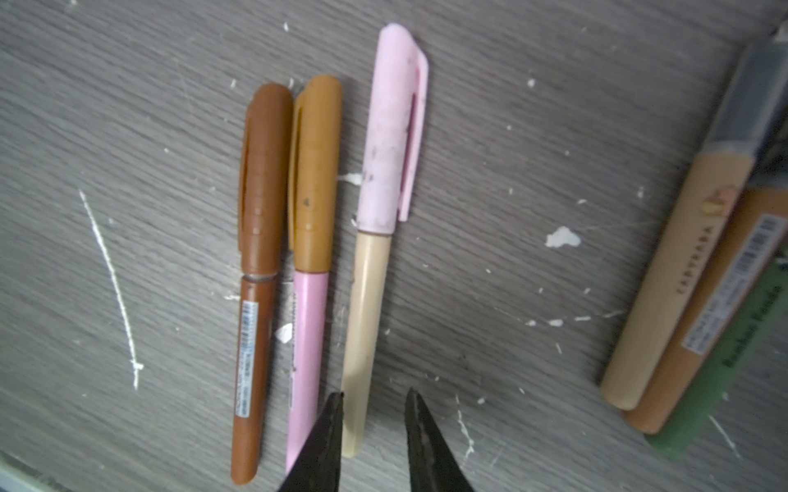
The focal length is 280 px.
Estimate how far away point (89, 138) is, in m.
0.106
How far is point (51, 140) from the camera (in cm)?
10.7
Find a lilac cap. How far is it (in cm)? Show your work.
Pixel: (398, 101)
Edge pixels: (367, 126), (422, 133)
Apparent size = sqrt((422 - 367)**2 + (133 - 126)**2) = 55 px
True size ~ 1.8 cm
Distance from the camera = focal length * true size / apparent size = 280 * 1.8 / 55 = 9.2 cm
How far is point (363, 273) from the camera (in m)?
0.091
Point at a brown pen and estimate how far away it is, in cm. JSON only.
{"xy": [269, 111], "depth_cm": 8.7}
